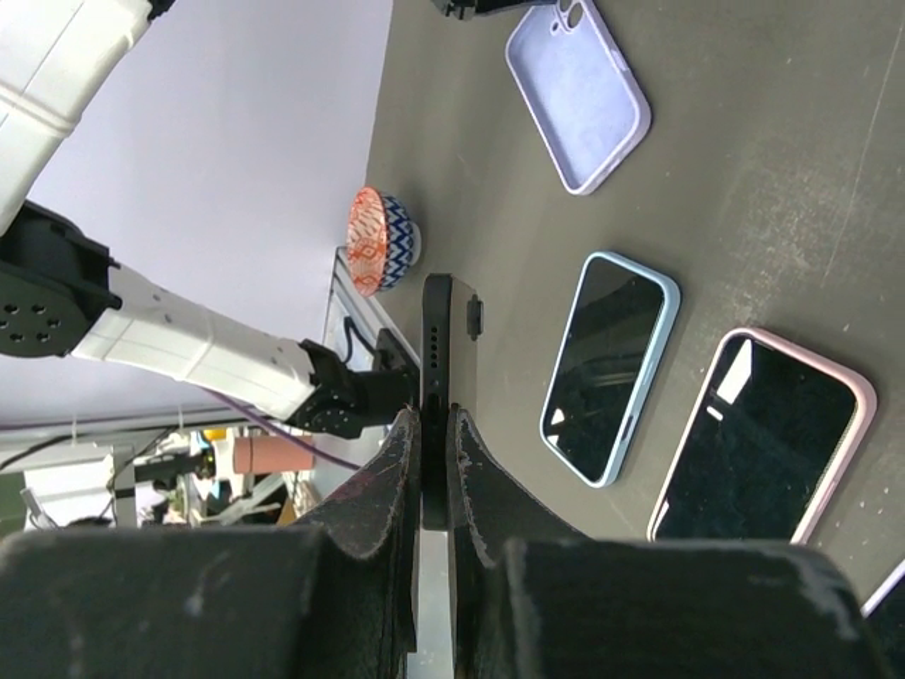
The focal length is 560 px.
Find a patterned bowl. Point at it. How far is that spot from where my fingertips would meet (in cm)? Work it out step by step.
Where the fingertips would meet: pixel (438, 419), depth ≈ 14.9 cm
Patterned bowl: pixel (385, 236), depth ≈ 55.0 cm
Forward = object depth - fingertip depth = 55.0 - 14.9 = 40.1 cm
Right of the fingertips ≈ -6.3 cm
Down from the fingertips ≈ -12.6 cm
Distance = √(forward² + right² + down²) = √(40.1² + (-6.3)² + (-12.6)²) = 42.5 cm
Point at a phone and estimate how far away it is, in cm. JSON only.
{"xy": [627, 303], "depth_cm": 34.6}
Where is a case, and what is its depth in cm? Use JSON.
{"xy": [586, 102], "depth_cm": 37.9}
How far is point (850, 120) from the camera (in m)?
0.24
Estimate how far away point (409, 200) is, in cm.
62.9
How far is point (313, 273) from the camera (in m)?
0.84
